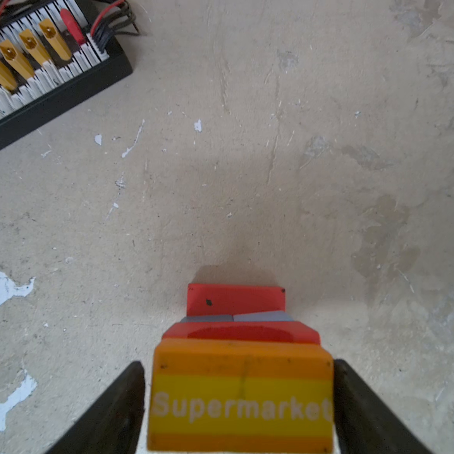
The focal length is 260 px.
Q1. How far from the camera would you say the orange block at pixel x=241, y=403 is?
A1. Approx. 8 centimeters

